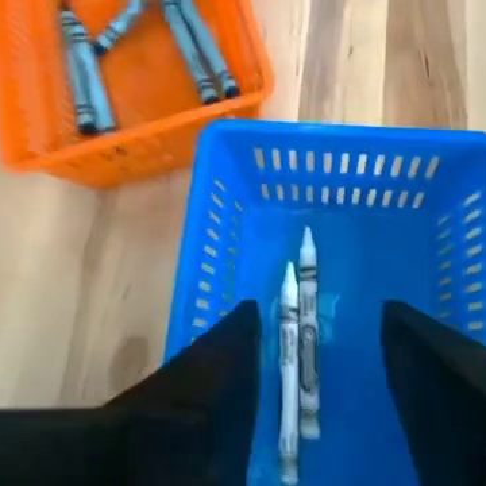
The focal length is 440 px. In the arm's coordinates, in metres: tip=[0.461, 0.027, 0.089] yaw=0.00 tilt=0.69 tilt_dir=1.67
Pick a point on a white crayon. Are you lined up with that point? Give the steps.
White crayon: at (309, 330)
Going straight down, the gripper lands at: (325, 349)
Gap right in the picture ≈ -0.007 m
Gap up in the picture ≈ 0.008 m
Picture right, in the arm's axes = (cos(yaw), sin(yaw)) = (cos(0.00), sin(0.00)) = (1.000, 0.000)
Picture up, in the arm's axes = (-sin(yaw), cos(yaw)) = (0.000, 1.000)
Move = gap right · picture right + gap up · picture up = -0.007 · (1.000, 0.000) + 0.008 · (0.000, 1.000) = (-0.007, 0.008) m
Target = tip + move = (0.461, 0.027) + (-0.007, 0.008) = (0.454, 0.035) m
Distance to move = √((-0.007)² + 0.008²) = 0.011 m
Lined up (within 0.02 m)? 0.011 < 0.02, so yes
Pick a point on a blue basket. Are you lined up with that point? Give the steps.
Blue basket: at (393, 191)
Going straight down, the gripper lands at: (325, 349)
Gap right in the picture ≈ 0.032 m
Gap up in the picture ≈ 0.068 m
Picture right, in the arm's axes = (cos(yaw), sin(yaw)) = (cos(0.00), sin(0.00)) = (1.000, 0.000)
Picture up, in the arm's axes = (-sin(yaw), cos(yaw)) = (0.000, 1.000)
Move = gap right · picture right + gap up · picture up = 0.032 · (1.000, 0.000) + 0.068 · (0.000, 1.000) = (0.032, 0.068) m
Target = tip + move = (0.461, 0.027) + (0.032, 0.068) = (0.493, 0.095) m
Distance to move = √(0.032² + 0.068²) = 0.075 m
Lined up (within 0.02 m)? 0.075 ≥ 0.02, so no
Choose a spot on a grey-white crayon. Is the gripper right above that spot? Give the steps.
Grey-white crayon: at (174, 19)
Going straight down, the gripper lands at: (325, 349)
Gap right in the picture ≈ -0.079 m
Gap up in the picture ≈ 0.174 m
Picture right, in the arm's axes = (cos(yaw), sin(yaw)) = (cos(0.00), sin(0.00)) = (1.000, 0.000)
Picture up, in the arm's axes = (-sin(yaw), cos(yaw)) = (0.000, 1.000)
Move = gap right · picture right + gap up · picture up = -0.079 · (1.000, 0.000) + 0.174 · (0.000, 1.000) = (-0.079, 0.174) m
Target = tip + move = (0.461, 0.027) + (-0.079, 0.174) = (0.382, 0.201) m
Distance to move = √((-0.079)² + 0.174²) = 0.191 m
Lined up (within 0.02 m)? 0.191 ≥ 0.02, so no
